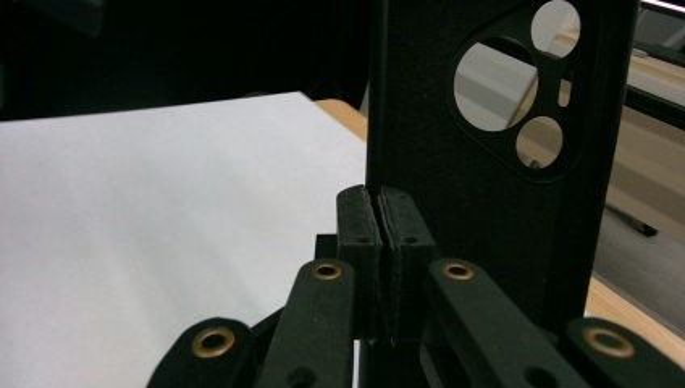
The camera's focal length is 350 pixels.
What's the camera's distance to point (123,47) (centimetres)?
100.9 centimetres

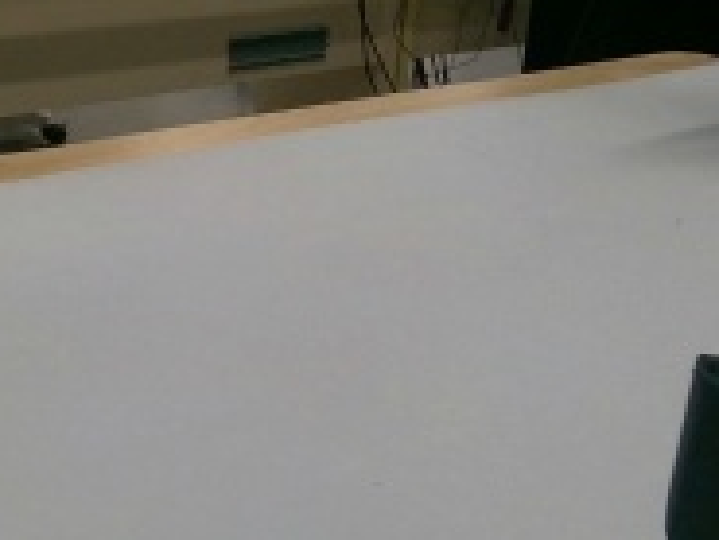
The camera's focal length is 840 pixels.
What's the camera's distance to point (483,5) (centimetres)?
187.7 centimetres

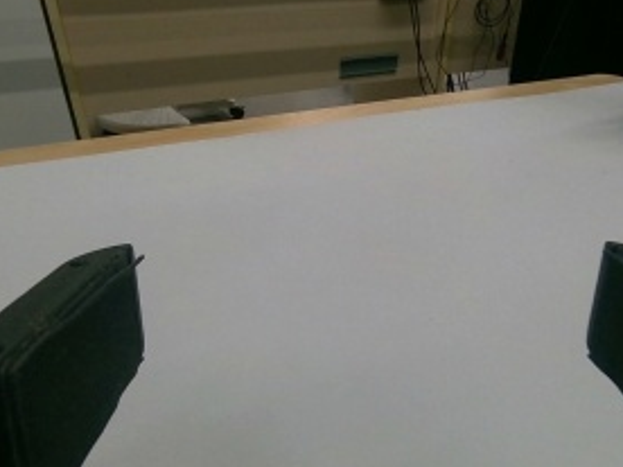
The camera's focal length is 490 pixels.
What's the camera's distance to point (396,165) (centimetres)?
38.0 centimetres

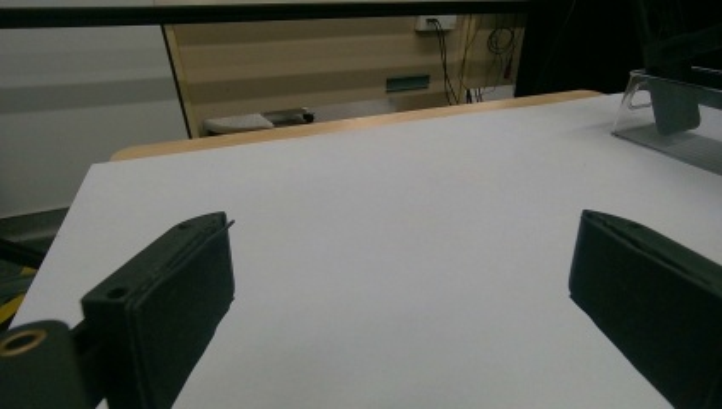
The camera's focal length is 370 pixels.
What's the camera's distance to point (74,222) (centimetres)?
27.9 centimetres

